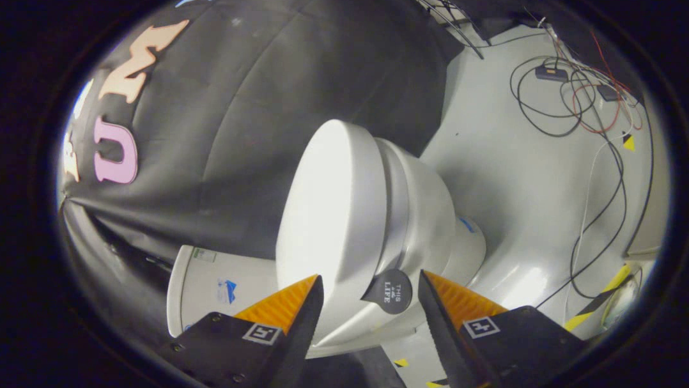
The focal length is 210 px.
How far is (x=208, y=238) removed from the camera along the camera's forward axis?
30.34 inches

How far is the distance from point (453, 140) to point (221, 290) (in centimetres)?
93.0

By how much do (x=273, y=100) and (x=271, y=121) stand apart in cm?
7.8

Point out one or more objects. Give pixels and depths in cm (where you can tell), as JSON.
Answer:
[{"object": "lid", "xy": [326, 215]}, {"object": "toilet", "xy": [428, 215]}, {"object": "floor", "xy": [505, 170], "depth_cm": 48.5}]

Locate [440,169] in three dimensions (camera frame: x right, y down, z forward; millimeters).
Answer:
(357, -108, 727)

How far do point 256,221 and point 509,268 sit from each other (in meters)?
0.889

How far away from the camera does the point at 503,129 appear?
0.504 metres

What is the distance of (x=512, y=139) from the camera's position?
0.475 meters

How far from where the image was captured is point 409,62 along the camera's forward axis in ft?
1.909

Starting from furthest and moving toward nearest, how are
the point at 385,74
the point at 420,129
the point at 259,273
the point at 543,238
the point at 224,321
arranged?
the point at 420,129 > the point at 385,74 > the point at 259,273 > the point at 543,238 > the point at 224,321

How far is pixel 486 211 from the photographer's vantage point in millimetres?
514

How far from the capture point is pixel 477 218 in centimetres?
53.8

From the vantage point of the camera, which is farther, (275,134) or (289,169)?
(289,169)

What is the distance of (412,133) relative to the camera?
74.1 cm

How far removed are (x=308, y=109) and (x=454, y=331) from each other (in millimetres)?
674

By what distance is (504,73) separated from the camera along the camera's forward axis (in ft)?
1.631

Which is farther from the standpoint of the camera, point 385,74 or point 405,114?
point 405,114

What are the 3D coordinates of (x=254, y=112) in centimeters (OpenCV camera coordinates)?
(-28.7, -29.0, 56.7)
